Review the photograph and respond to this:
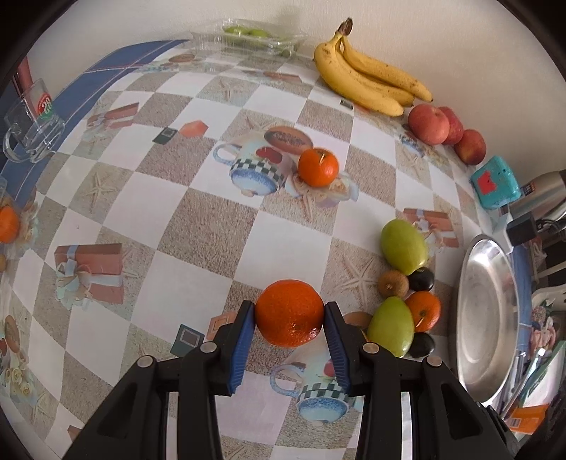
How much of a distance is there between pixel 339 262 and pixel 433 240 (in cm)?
13.5

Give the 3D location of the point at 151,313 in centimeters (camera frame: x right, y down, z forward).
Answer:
(-10.0, 4.7, 13.3)

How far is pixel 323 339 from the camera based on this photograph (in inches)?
6.14

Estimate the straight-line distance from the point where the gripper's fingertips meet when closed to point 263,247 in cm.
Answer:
5.5

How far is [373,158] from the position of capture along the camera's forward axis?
8.97 inches

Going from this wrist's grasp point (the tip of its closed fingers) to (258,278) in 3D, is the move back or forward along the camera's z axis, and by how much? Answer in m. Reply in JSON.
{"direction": "forward", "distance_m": 0.030}

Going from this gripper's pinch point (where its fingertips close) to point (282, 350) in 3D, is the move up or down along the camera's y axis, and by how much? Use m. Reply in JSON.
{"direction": "down", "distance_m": 0.039}

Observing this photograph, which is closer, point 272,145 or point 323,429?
point 323,429

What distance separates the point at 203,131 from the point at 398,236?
0.707 feet

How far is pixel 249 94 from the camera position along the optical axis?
221 millimetres

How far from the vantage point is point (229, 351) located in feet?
0.24

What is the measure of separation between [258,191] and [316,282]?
0.300ft

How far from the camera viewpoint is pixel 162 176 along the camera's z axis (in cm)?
16.8

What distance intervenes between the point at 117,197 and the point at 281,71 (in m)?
0.30

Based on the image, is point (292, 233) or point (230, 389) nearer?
point (230, 389)

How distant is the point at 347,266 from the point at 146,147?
0.757 ft

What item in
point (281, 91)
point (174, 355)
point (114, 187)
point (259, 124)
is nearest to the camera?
point (174, 355)

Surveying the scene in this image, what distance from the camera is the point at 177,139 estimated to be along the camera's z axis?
0.18 meters

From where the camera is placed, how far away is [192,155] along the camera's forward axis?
0.593 feet

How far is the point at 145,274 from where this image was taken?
0.462ft

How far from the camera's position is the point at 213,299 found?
14.8 centimetres

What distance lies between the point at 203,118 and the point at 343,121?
17.2cm

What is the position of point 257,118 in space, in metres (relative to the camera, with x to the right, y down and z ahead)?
(-0.033, -0.147, 0.211)

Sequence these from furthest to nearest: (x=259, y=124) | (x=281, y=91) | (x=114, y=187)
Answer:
1. (x=281, y=91)
2. (x=259, y=124)
3. (x=114, y=187)

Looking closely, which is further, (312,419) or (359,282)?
(359,282)

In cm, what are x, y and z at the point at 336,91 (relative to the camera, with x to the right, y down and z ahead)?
(7.6, -24.1, 26.1)

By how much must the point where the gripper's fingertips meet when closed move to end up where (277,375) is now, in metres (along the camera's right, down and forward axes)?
(-0.006, 0.057, 0.009)
